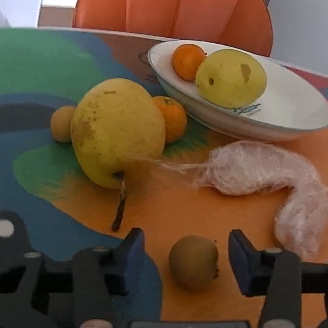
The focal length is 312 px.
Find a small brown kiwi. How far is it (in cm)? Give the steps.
Location: (194, 261)
Edge pixels: (168, 263), (218, 263)
Apparent size = 218 − 168 = 50 px
Real size ≈ 2.5 cm
Depth = focal length × real size / apparent size = 312 × 2.5 / 50 = 15.6 cm
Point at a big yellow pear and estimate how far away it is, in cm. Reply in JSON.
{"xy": [116, 130], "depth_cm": 16.7}
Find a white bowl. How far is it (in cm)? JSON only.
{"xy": [297, 109], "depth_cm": 34.0}
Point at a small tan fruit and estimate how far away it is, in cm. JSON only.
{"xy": [63, 122], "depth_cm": 21.2}
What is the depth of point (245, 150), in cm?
23.1
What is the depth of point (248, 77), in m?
0.28
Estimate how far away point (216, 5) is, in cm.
70.3
